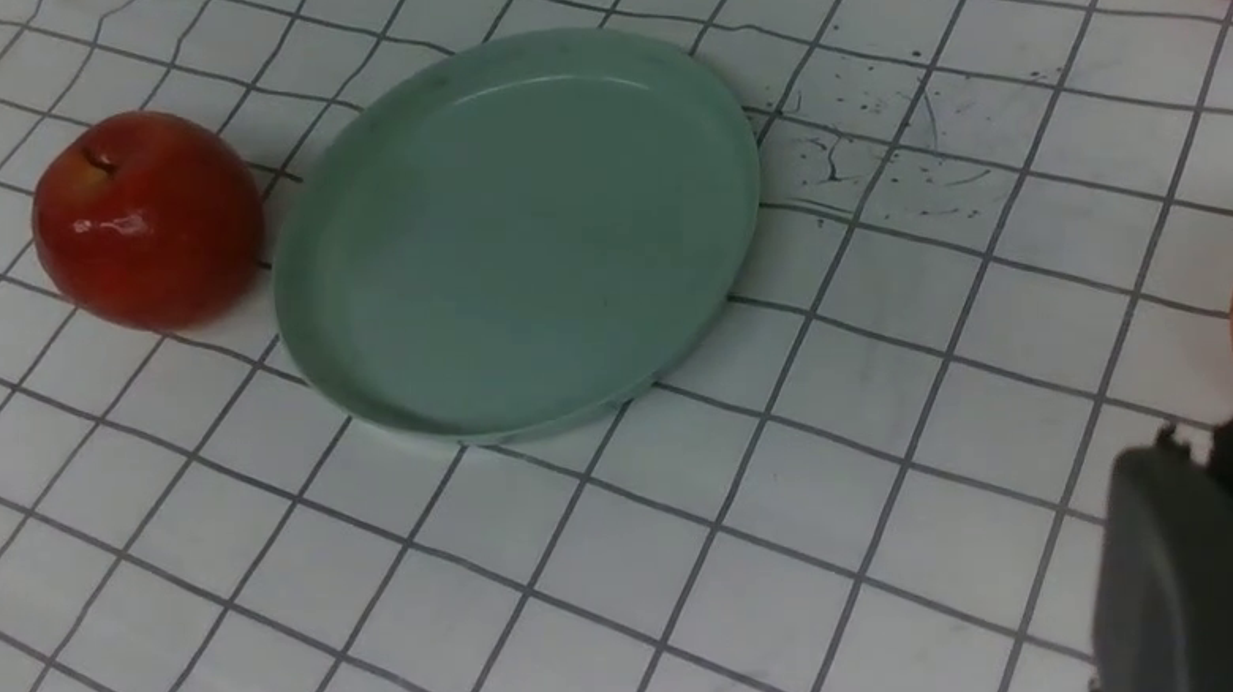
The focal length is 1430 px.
How far does the camera sit from the red apple?
Answer:
52 cm
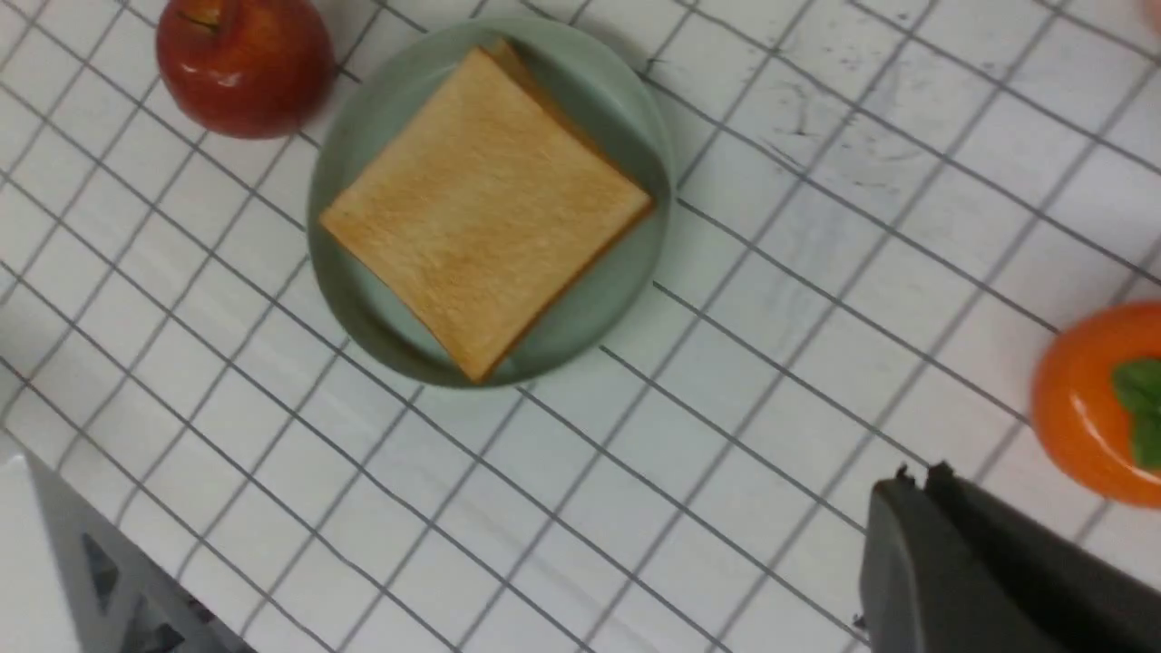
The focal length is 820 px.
How far does the camera sit from the persimmon @ (x=1098, y=375)?
Answer:
30 cm
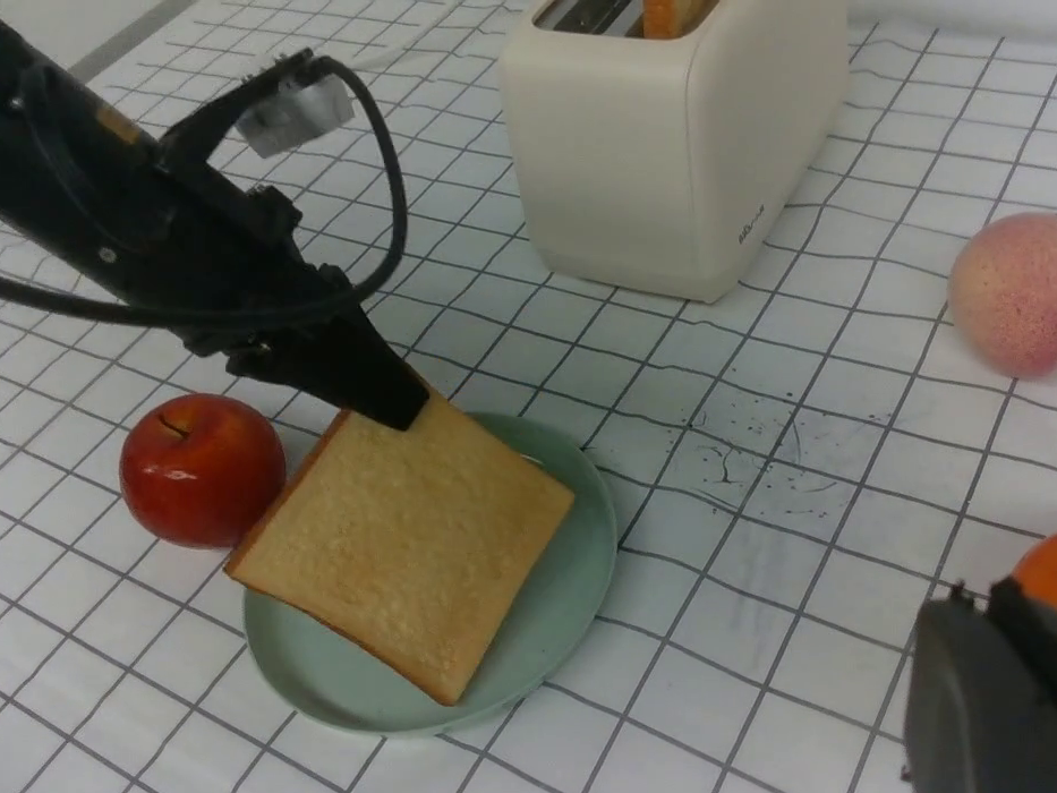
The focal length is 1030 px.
How far does the camera sit from the red apple?
Answer:
52 cm
